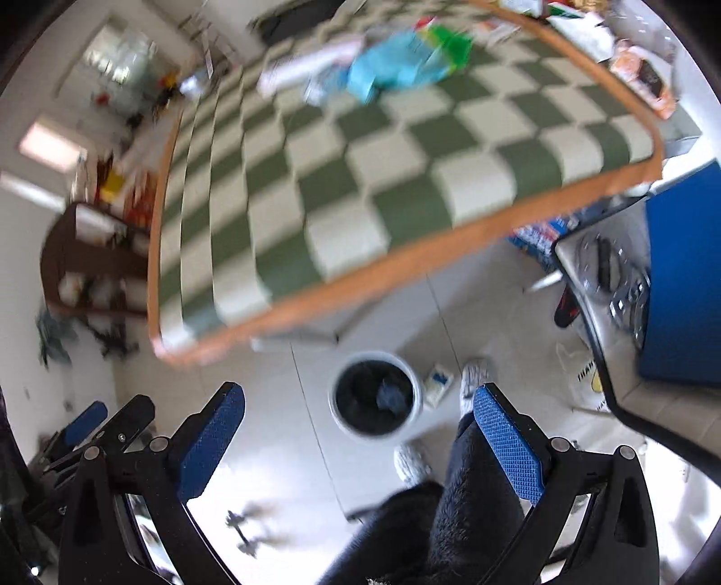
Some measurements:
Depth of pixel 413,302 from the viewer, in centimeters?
Around 99.4 cm.
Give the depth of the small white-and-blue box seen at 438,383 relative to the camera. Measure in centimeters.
Around 90.4 cm.
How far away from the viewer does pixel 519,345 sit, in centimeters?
Around 84.5 cm.
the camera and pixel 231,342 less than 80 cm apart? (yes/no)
Yes.
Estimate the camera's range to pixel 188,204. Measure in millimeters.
Around 408 mm.
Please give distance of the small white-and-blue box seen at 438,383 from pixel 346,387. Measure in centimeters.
Around 32.8 cm.
